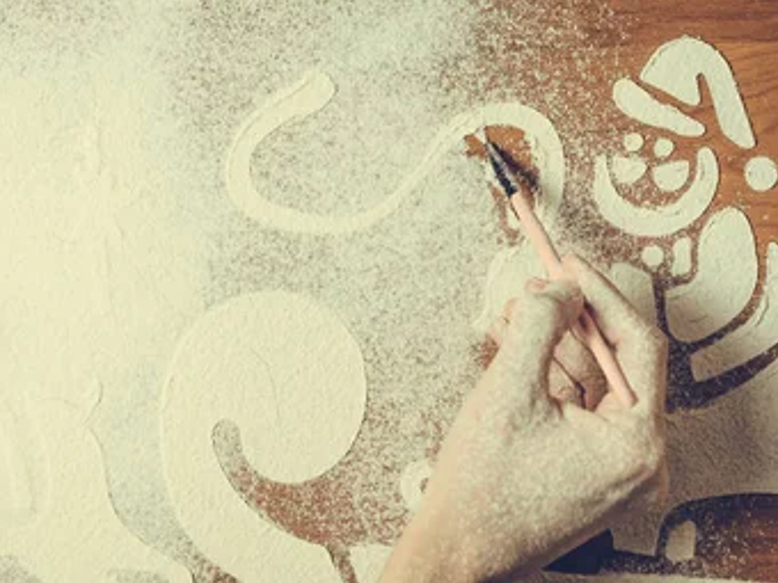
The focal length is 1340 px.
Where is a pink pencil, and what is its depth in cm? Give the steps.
Location: (559, 273)
Edges: (481, 131), (630, 405)
Size in pixels = √((630 - 481)² + (405 - 131)²) = 312 px
Real size ≈ 13.0 cm
Depth = focal length × real size / size in pixels = 1340 × 13.0 / 312 = 55.8 cm
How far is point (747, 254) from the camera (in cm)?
60.0
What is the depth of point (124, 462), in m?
0.609
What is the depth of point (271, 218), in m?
0.609
